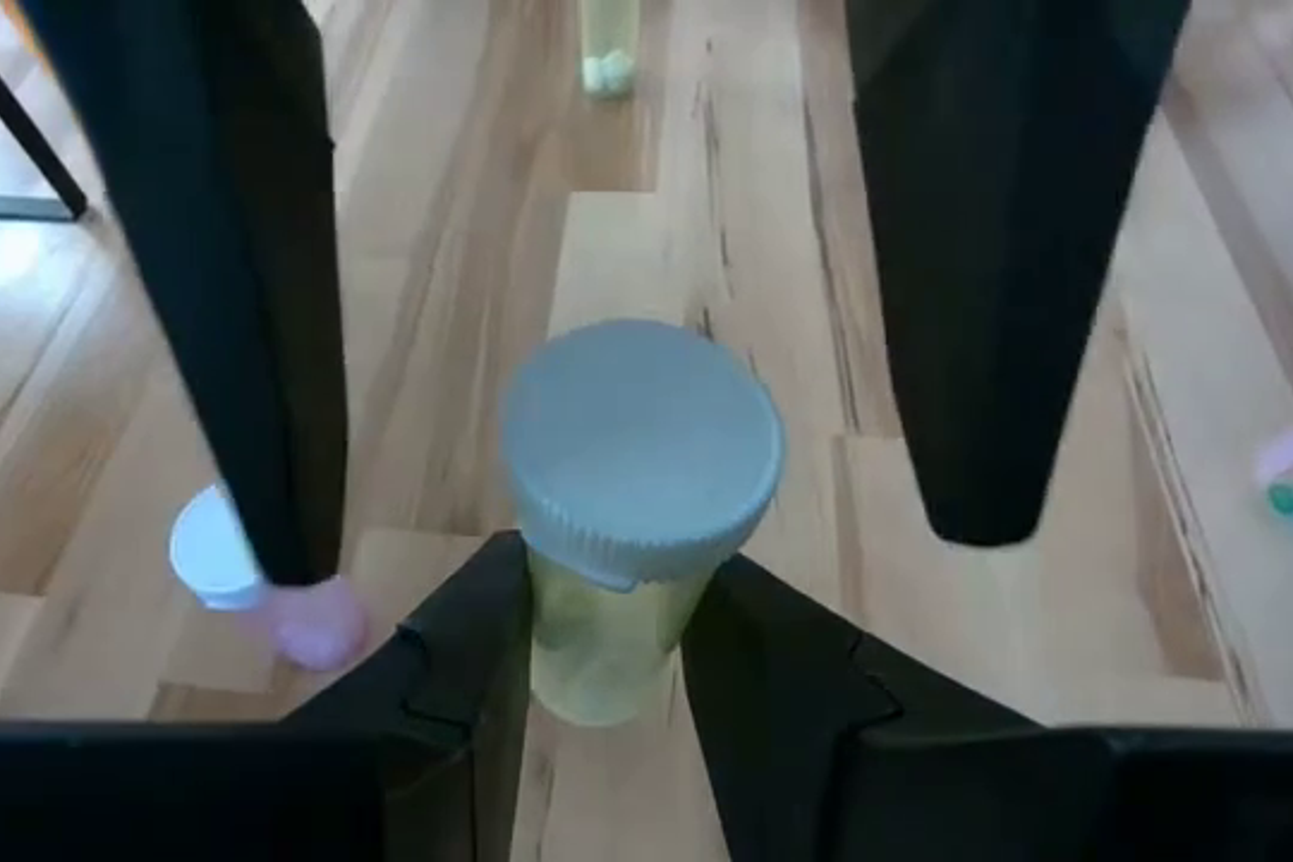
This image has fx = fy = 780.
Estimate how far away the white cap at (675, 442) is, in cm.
7.3
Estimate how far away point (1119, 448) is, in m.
0.215
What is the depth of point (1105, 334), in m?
0.236
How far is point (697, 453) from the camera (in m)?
0.070
